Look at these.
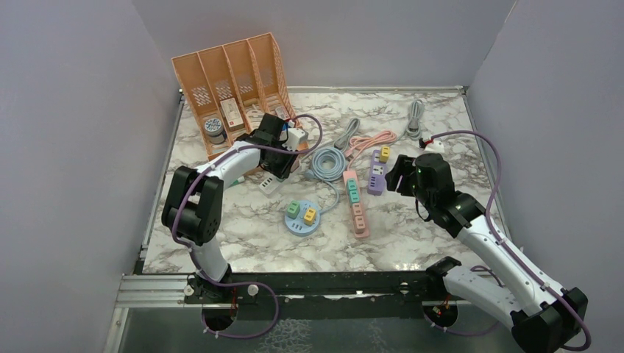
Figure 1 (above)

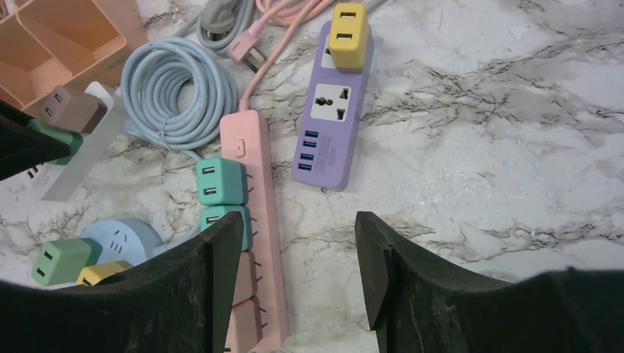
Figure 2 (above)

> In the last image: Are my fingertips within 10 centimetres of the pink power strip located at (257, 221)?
no
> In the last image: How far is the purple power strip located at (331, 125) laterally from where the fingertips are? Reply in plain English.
The lateral move that lines the hand up with the purple power strip located at (331, 125) is 2.4 centimetres to the right.
